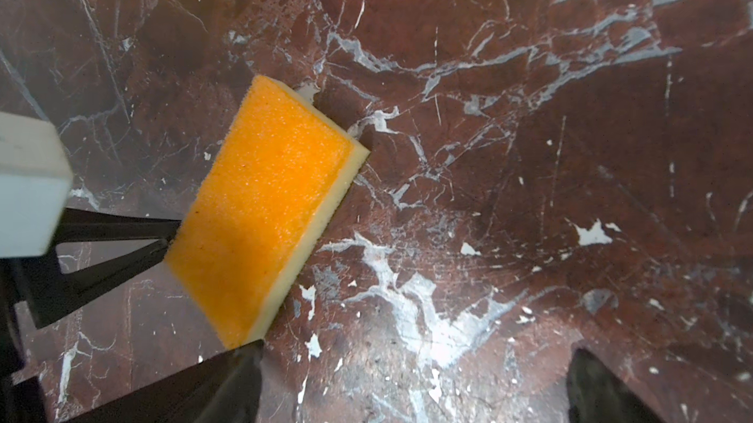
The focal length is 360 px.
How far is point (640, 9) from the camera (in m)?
0.142
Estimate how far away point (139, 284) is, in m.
0.241
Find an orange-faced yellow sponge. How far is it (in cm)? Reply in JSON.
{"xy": [289, 160], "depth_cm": 17.8}
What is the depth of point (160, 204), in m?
0.240
